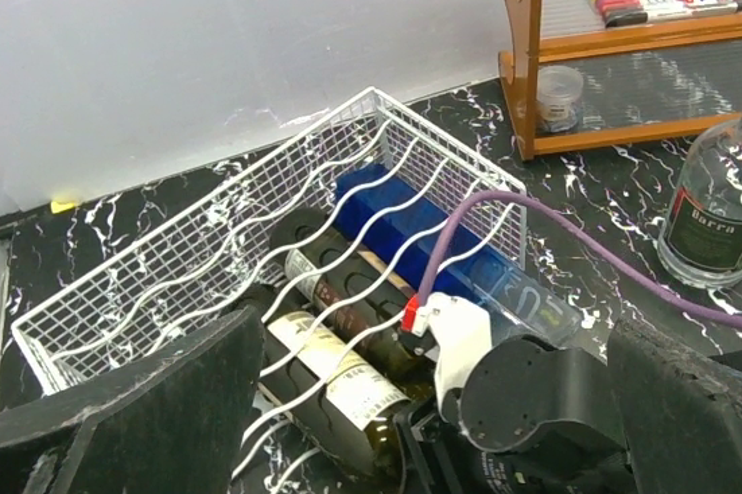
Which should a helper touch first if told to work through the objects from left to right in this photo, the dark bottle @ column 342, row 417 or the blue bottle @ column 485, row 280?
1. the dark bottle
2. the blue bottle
1
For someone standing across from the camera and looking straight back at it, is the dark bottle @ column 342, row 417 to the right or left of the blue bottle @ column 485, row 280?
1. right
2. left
1
